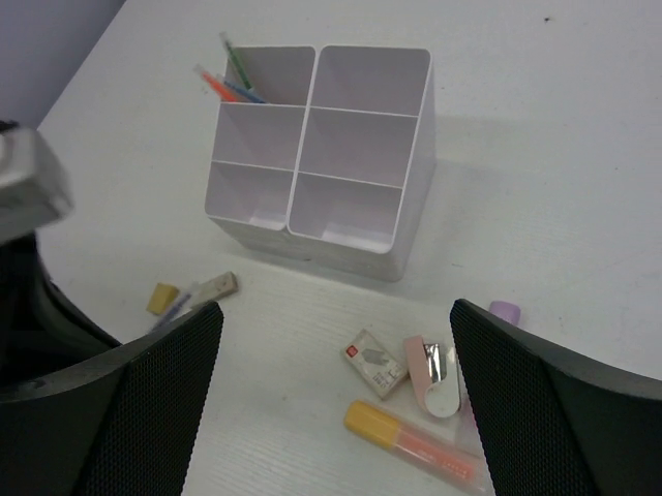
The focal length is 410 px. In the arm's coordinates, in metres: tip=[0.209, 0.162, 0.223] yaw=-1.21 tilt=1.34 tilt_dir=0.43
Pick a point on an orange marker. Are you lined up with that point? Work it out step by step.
Orange marker: at (226, 95)
Where the gripper would land if lowered vertically: (412, 380)
Gap right in the picture: about -0.137 m
Gap up in the picture: about 0.245 m
Picture right, in the arm's axes = (cos(yaw), sin(yaw)) = (cos(-1.21), sin(-1.21)) = (0.353, -0.936)
Picture up, in the arm's axes = (-sin(yaw), cos(yaw)) = (0.936, 0.353)
Move = gap right * picture right + gap up * picture up = -0.137 * (0.353, -0.936) + 0.245 * (0.936, 0.353) = (0.181, 0.215) m
New position = tip + move = (0.209, 0.162) + (0.181, 0.215) = (0.390, 0.377) m
Length of the move = sqrt(0.181^2 + 0.215^2) = 0.281 m
Lined up (within 0.02 m)? 0.281 >= 0.02, so no
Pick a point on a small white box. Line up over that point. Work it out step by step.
Small white box: at (321, 176)
Where the gripper would land if lowered vertically: (412, 380)
Gap right in the picture: about -0.052 m
Gap up in the picture: about 0.154 m
Picture right, in the arm's axes = (cos(yaw), sin(yaw)) = (cos(-1.21), sin(-1.21)) = (0.353, -0.936)
Picture up, in the arm's axes = (-sin(yaw), cos(yaw)) = (0.936, 0.353)
Move = gap right * picture right + gap up * picture up = -0.052 * (0.353, -0.936) + 0.154 * (0.936, 0.353) = (0.126, 0.103) m
New position = tip + move = (0.209, 0.162) + (0.126, 0.103) = (0.335, 0.265) m
Length of the move = sqrt(0.126^2 + 0.103^2) = 0.163 m
Lined up before the move (within 0.02 m)? 0.163 >= 0.02, so no
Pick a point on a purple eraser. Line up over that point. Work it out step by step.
Purple eraser: at (511, 310)
Where the gripper would land if lowered vertically: (412, 380)
Gap right in the picture: about 0.081 m
Gap up in the picture: about 0.051 m
Picture right, in the arm's axes = (cos(yaw), sin(yaw)) = (cos(-1.21), sin(-1.21)) = (0.353, -0.936)
Picture up, in the arm's axes = (-sin(yaw), cos(yaw)) = (0.936, 0.353)
Move = gap right * picture right + gap up * picture up = 0.081 * (0.353, -0.936) + 0.051 * (0.936, 0.353) = (0.076, -0.058) m
New position = tip + move = (0.209, 0.162) + (0.076, -0.058) = (0.285, 0.104) m
Length of the move = sqrt(0.076^2 + (-0.058)^2) = 0.096 m
Lined up before the move (within 0.02 m)? 0.096 >= 0.02, so no
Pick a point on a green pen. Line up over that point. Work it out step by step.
Green pen: at (229, 47)
Where the gripper would land if lowered vertically: (412, 380)
Gap right in the picture: about -0.125 m
Gap up in the picture: about 0.279 m
Picture right, in the arm's axes = (cos(yaw), sin(yaw)) = (cos(-1.21), sin(-1.21)) = (0.353, -0.936)
Picture up, in the arm's axes = (-sin(yaw), cos(yaw)) = (0.936, 0.353)
Move = gap right * picture right + gap up * picture up = -0.125 * (0.353, -0.936) + 0.279 * (0.936, 0.353) = (0.217, 0.215) m
New position = tip + move = (0.209, 0.162) + (0.217, 0.215) = (0.426, 0.377) m
Length of the move = sqrt(0.217^2 + 0.215^2) = 0.305 m
Lined up before the move (within 0.02 m)? 0.305 >= 0.02, so no
